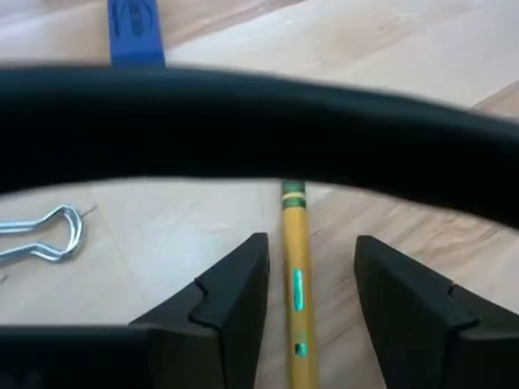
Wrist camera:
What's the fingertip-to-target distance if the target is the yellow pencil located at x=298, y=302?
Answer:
0.015m
